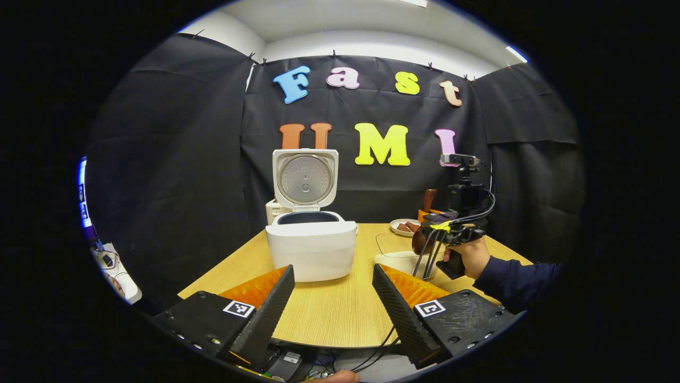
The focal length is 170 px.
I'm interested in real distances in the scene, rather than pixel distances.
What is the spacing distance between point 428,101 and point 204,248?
5.868 ft

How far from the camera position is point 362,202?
1.003 metres

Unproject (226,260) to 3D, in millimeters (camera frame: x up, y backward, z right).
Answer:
(-264, -446, -395)

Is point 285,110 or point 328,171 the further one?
point 285,110

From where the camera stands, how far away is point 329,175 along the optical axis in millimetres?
567

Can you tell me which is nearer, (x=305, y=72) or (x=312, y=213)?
(x=312, y=213)

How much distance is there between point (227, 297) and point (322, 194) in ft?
1.699

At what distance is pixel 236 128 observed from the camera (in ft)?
2.728

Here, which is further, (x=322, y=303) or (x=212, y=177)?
(x=212, y=177)

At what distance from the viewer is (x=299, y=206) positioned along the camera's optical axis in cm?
57.8

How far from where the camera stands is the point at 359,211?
3.301 ft

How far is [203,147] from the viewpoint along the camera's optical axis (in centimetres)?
65.5

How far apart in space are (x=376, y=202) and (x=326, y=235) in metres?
0.691

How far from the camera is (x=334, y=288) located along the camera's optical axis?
14.72 inches

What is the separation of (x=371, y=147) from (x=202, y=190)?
100.8cm

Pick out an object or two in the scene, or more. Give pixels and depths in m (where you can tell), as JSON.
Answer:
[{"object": "small white plate", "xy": [394, 227]}, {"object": "clear container", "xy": [406, 260]}, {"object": "white rice cooker", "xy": [311, 250], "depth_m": 0.363}, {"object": "wooden counter", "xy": [329, 308], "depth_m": 0.296}, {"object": "wooden spoon", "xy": [419, 242]}]

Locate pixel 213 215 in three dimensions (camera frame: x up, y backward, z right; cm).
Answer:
(-13.3, -73.3, -69.5)

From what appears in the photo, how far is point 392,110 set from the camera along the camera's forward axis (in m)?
0.960
